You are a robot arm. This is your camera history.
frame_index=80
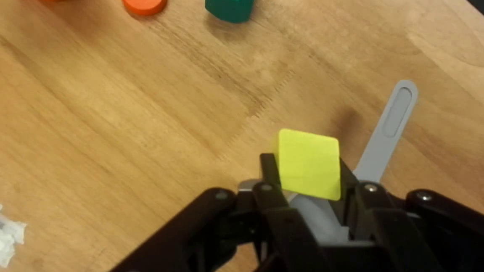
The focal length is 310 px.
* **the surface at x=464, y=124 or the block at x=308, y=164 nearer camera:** the block at x=308, y=164
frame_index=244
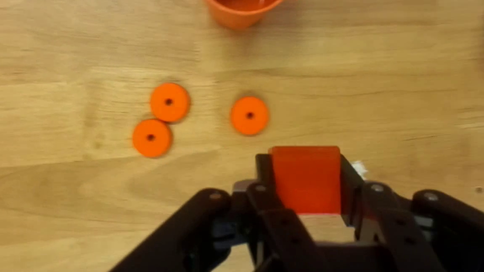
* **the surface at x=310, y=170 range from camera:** 145 millimetres
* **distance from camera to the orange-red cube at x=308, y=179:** 145 millimetres
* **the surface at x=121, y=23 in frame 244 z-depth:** 289 millimetres
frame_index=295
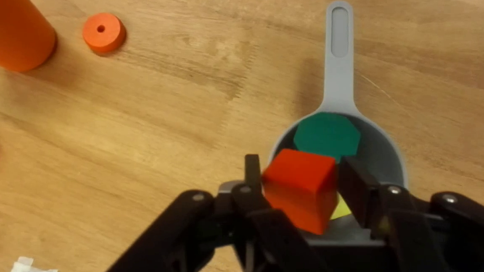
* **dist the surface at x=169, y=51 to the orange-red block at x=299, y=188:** 192 millimetres
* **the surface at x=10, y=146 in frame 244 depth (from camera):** 292 millimetres
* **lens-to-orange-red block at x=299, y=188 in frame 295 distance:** 151 millimetres
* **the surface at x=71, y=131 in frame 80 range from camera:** 248 millimetres
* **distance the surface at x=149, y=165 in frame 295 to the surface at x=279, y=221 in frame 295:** 186 millimetres
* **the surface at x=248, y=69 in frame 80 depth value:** 268 millimetres
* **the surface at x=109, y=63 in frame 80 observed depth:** 255 millimetres
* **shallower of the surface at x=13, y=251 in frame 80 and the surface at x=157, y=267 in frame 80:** the surface at x=157, y=267 in frame 80
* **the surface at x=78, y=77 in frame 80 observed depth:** 251 millimetres
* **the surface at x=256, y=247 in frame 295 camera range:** 95 millimetres
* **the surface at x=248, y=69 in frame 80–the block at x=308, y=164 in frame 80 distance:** 140 millimetres
